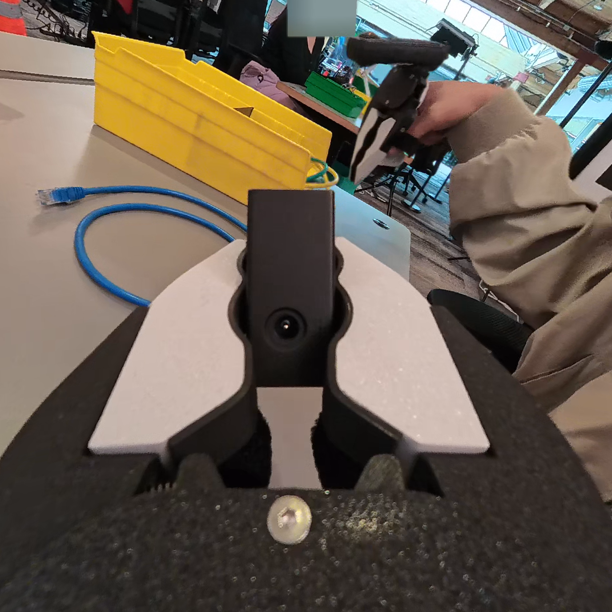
1. Which is nearer in depth, the surface at (368, 409) or the surface at (121, 44)?
(A) the surface at (121, 44)
(B) the surface at (368, 409)
(B)
2. Which of these is closer to the viewer: the surface at (161, 63) or the surface at (358, 334)?
(A) the surface at (358, 334)
(B) the surface at (161, 63)
(A)
3. How far off is the surface at (138, 558) from whoever took this picture?
(A) 48 mm
(B) 27 mm
(A)
4. i need the depth for the surface at (110, 218)
(A) 306 mm
(B) 466 mm
(A)
5. the depth at the surface at (54, 134)?
(A) 664 mm
(B) 365 mm
(C) 201 mm
(B)
